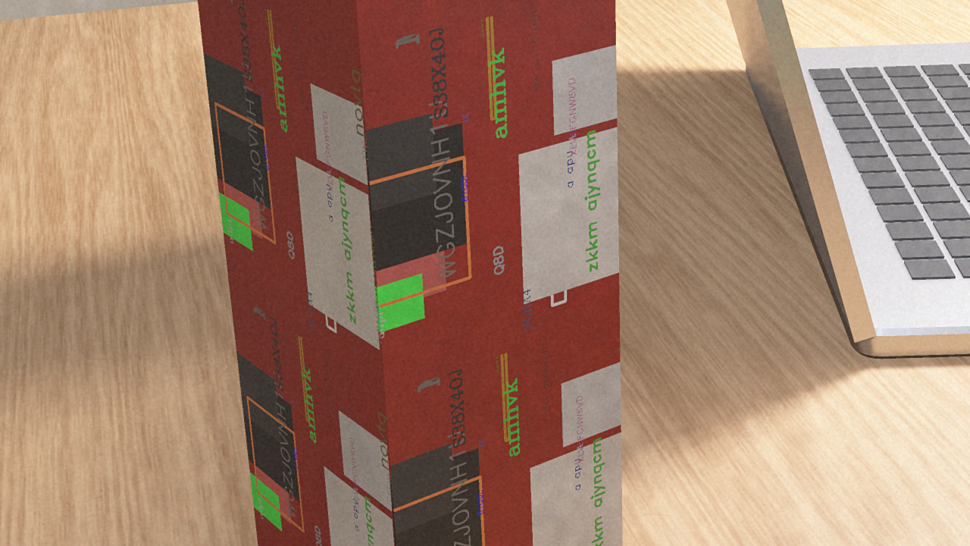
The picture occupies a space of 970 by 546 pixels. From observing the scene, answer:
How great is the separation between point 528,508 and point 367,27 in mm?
132

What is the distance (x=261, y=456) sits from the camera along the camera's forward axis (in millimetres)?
458

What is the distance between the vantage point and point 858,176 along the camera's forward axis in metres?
0.76

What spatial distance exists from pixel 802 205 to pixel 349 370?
36.1 cm

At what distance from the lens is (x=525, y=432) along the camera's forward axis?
41.7 centimetres

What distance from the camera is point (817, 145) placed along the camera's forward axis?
1.943ft

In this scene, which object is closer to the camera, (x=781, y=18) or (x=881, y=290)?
(x=781, y=18)

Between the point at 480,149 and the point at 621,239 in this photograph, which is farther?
the point at 621,239

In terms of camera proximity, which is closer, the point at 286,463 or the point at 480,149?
the point at 480,149

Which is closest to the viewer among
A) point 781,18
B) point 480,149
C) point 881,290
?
point 480,149

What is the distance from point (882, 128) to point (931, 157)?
4.5cm

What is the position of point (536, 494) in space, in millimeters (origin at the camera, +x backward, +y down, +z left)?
(-426, 54, -12)

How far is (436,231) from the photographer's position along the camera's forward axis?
383mm

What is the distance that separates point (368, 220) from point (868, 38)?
2.203 ft

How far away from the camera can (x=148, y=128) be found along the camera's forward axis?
2.944 ft

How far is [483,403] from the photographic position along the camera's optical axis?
40.7 centimetres

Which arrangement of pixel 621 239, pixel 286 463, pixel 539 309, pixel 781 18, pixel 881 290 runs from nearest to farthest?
pixel 539 309
pixel 286 463
pixel 781 18
pixel 881 290
pixel 621 239

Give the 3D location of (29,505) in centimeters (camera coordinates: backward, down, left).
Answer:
(-55.8, 7.4, 14.5)

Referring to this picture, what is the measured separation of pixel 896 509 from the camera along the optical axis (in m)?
0.53

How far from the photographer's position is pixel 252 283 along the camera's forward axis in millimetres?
433

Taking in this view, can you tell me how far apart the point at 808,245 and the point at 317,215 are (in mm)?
371

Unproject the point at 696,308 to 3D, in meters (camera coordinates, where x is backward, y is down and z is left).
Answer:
(-0.672, 0.013, -0.081)
